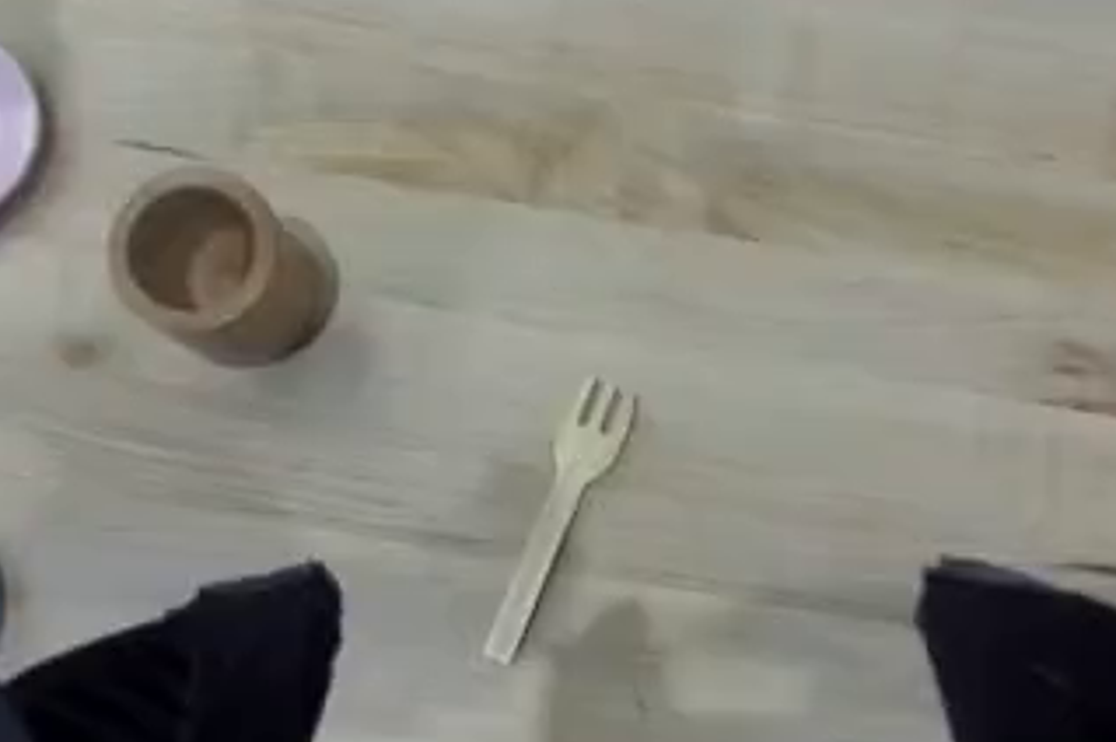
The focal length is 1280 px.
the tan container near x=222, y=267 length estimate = 3.0 inches.
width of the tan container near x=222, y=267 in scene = 2.1 inches.
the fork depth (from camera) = 18.9 inches.
